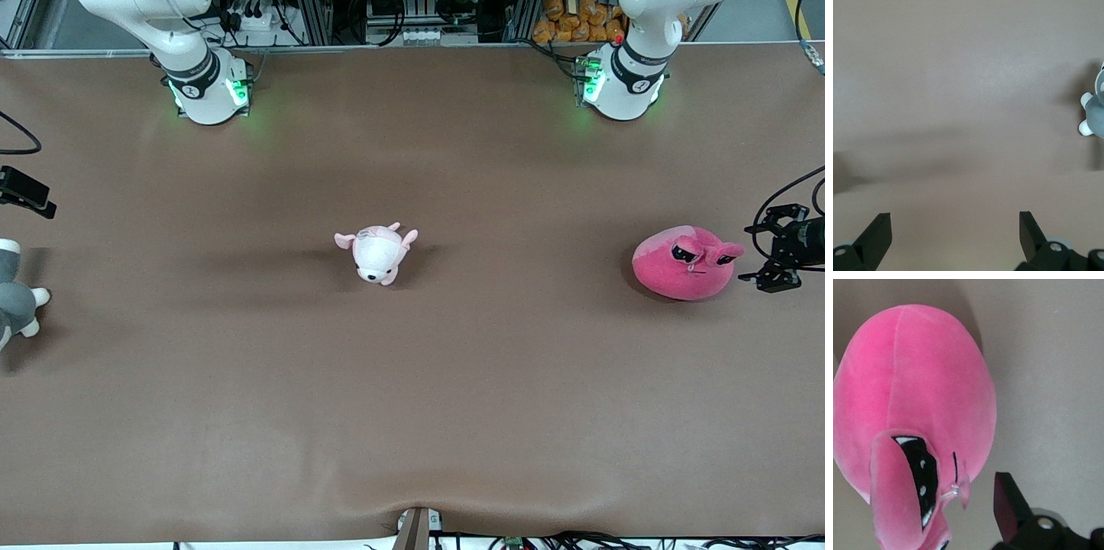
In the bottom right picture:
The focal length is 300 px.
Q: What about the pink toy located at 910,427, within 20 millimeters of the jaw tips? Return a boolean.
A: False
